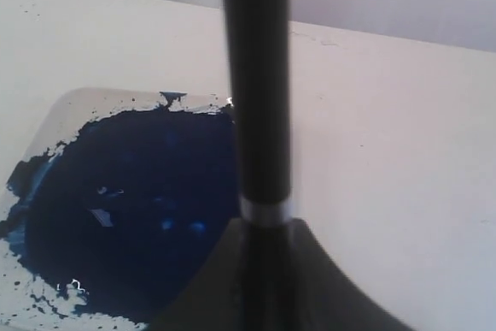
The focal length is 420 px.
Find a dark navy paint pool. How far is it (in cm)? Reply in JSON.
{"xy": [132, 209], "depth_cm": 36.6}
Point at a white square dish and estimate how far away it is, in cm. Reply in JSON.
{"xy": [82, 101], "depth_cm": 45.1}
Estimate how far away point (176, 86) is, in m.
0.477
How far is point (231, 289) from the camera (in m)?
0.082
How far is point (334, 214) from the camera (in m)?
0.371
